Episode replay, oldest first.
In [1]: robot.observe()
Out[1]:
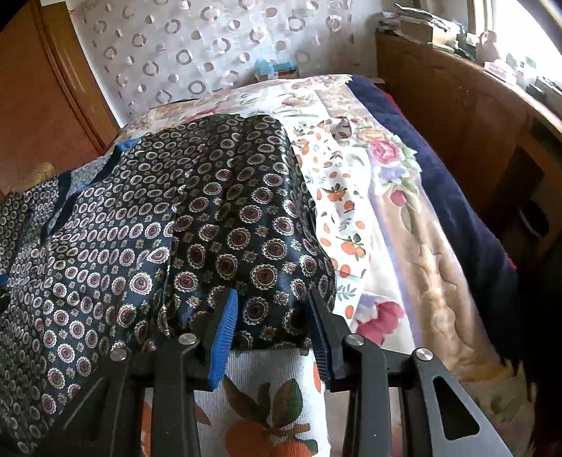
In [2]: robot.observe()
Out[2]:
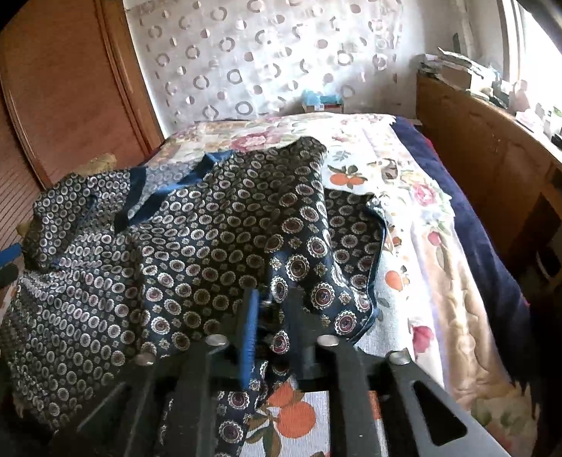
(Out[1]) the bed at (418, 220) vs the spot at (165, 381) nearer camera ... the spot at (165, 381)
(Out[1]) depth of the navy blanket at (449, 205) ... 19.6 inches
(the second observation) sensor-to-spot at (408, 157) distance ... 34.1 inches
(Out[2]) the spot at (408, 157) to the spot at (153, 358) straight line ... 41.3 inches
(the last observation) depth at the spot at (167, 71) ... 65.1 inches
